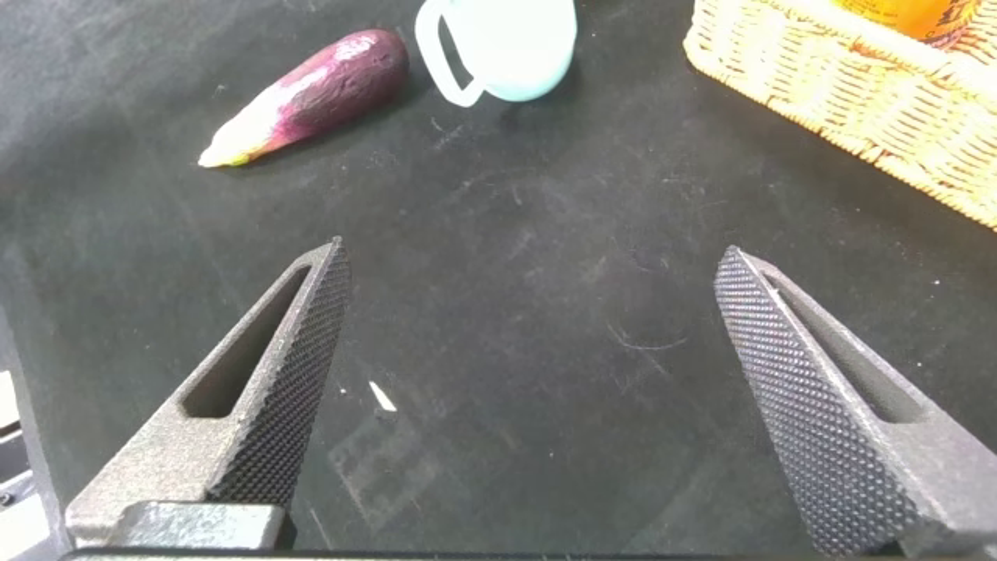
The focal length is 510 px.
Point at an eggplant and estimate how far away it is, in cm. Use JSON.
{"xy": [348, 80], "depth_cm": 32.9}
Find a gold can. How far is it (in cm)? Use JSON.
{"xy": [919, 22], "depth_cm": 24.0}
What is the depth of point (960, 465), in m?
0.072
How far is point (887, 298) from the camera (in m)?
0.230
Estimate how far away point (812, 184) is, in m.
0.258
